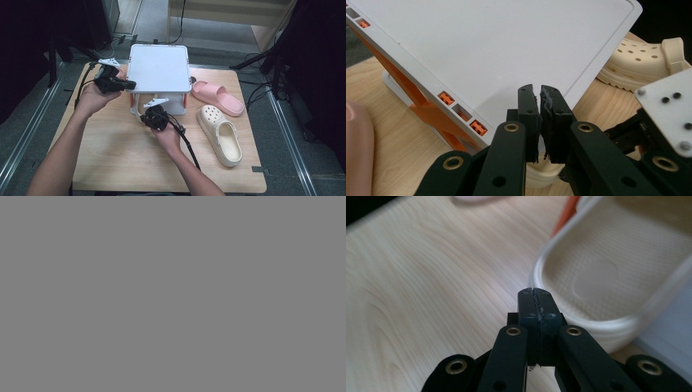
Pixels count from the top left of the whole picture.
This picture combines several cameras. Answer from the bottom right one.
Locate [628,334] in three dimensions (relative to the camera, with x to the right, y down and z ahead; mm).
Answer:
(74, 28, 120)

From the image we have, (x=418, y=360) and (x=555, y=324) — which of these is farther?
(x=418, y=360)

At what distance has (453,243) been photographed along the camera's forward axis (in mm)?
231

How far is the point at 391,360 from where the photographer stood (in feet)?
0.550

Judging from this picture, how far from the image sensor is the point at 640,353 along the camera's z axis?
5.16 inches

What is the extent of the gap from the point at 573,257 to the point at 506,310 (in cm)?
7.9

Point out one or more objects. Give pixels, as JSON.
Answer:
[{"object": "cream clog", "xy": [607, 273]}]

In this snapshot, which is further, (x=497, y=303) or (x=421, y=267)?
(x=421, y=267)

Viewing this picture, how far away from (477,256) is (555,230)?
0.312ft

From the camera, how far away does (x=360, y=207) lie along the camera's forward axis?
1.032 ft

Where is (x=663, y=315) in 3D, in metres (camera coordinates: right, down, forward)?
(0.114, 0.017, 0.139)

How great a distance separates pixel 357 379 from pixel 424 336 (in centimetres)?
6.9

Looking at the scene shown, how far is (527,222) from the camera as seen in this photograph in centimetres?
22.8

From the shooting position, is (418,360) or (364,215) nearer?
(418,360)

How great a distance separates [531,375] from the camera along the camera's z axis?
0.465ft

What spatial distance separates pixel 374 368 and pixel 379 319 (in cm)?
5.4

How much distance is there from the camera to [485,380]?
0.049 meters

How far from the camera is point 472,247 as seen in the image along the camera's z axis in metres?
0.222
